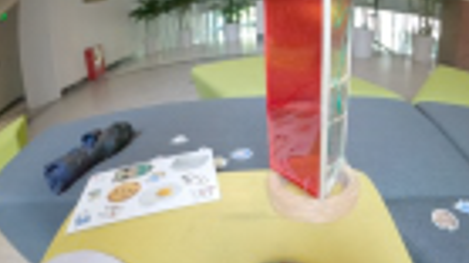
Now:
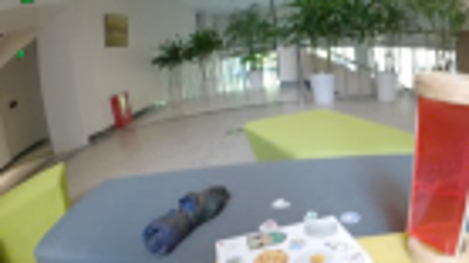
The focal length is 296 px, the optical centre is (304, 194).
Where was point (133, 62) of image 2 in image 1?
[110, 15]
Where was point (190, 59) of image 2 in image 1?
[168, 11]
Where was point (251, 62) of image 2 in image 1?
[229, 14]
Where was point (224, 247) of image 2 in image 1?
[95, 180]
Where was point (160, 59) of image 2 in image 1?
[137, 11]
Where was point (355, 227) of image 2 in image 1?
[241, 163]
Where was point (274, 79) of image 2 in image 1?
[252, 31]
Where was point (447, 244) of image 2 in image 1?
[307, 180]
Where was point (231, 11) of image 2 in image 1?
out of view
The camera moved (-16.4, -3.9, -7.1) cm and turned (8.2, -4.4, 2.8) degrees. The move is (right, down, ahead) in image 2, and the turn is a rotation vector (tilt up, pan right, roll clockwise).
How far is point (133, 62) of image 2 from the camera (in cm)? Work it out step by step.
Same point in image 1: (110, 15)
Lens distortion: too large to triangulate
Estimated depth ≈ 467.2 cm
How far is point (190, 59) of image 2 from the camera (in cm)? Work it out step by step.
Same point in image 1: (168, 11)
Lens distortion: too large to triangulate
Estimated depth ≈ 544.5 cm
